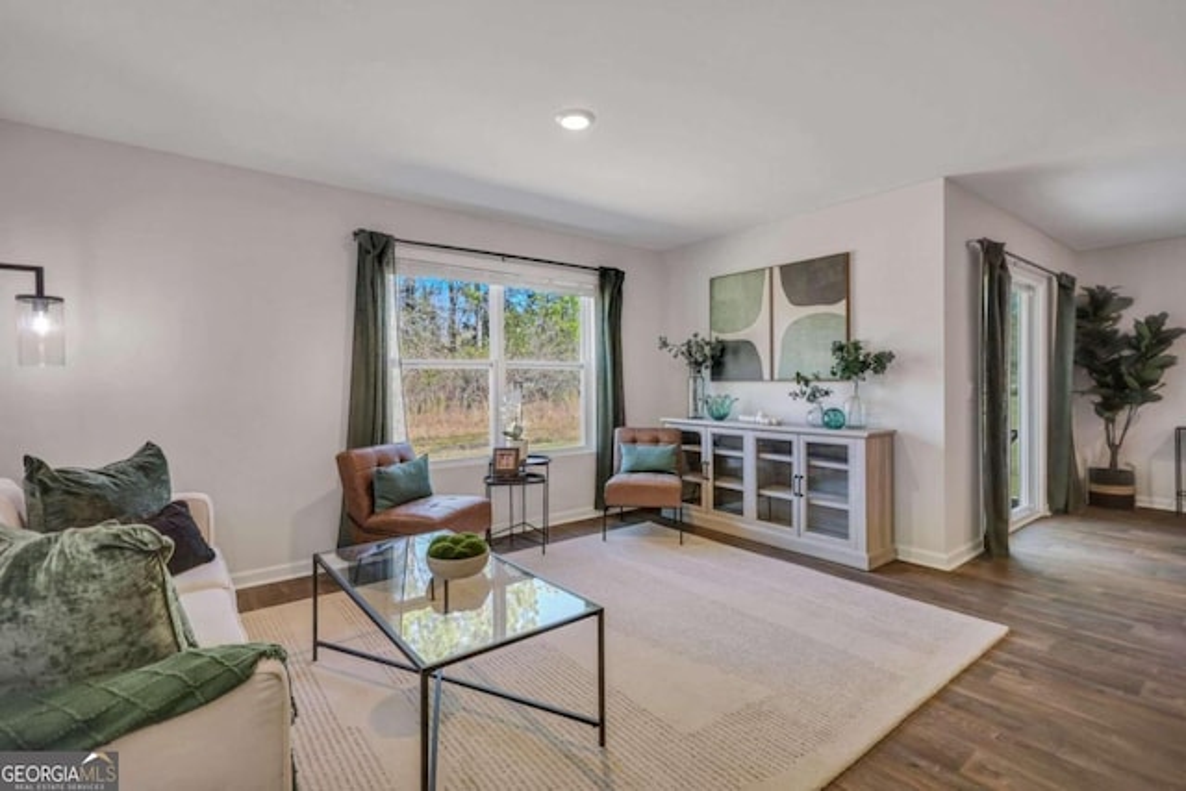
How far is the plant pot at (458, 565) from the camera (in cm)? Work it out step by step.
Edges: (427, 564), (489, 560)
Physical span ≈ 23.0 cm
Span in pixels = √((489 - 427)² + (564 - 560)²) = 62 px
Focal length ≈ 560 px
Depth = focal length × physical span / span in pixels = 560 × 23.0 / 62 = 207.7 cm
